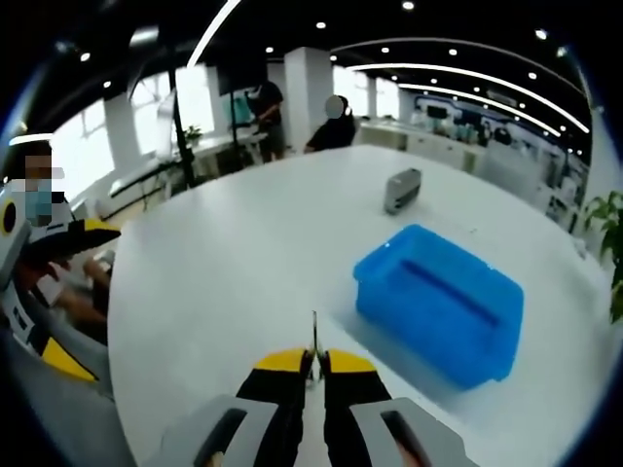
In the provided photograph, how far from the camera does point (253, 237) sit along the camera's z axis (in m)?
0.320

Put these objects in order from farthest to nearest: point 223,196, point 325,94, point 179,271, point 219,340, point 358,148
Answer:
point 325,94, point 358,148, point 223,196, point 179,271, point 219,340

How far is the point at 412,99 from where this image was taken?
14.865 feet

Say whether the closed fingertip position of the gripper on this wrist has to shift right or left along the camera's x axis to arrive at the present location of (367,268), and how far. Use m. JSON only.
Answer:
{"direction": "right", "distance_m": 0.045}

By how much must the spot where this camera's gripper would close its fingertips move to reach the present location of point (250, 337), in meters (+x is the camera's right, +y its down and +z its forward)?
(-0.067, 0.026, 0.058)

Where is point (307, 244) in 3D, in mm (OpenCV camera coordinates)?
(-10, -5, 300)

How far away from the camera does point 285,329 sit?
0.191m

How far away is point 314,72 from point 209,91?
2.064 m

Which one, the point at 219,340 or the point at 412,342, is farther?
the point at 219,340

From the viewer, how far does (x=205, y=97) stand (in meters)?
2.821

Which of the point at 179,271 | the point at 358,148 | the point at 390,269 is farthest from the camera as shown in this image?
the point at 358,148

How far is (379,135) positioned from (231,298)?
128.77 inches

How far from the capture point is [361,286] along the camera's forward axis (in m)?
0.182

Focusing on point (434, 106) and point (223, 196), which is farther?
point (434, 106)

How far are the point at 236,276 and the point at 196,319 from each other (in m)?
0.078

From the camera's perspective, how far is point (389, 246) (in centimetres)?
20.9

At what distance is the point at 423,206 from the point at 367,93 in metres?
5.792

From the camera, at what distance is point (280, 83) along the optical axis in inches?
130.23

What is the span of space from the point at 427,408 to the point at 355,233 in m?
0.260

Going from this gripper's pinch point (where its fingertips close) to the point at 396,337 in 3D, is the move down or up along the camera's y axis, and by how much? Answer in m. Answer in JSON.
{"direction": "down", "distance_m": 0.023}

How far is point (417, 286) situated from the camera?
0.223 meters

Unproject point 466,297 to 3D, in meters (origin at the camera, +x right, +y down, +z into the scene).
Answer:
(0.185, 0.060, 0.196)

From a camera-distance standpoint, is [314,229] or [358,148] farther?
[358,148]

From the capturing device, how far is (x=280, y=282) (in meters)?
0.242

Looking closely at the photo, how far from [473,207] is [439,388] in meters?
0.461

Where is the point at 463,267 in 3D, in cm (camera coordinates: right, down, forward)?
(17.4, 2.2, 19.4)

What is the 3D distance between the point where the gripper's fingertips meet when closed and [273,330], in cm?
8.1
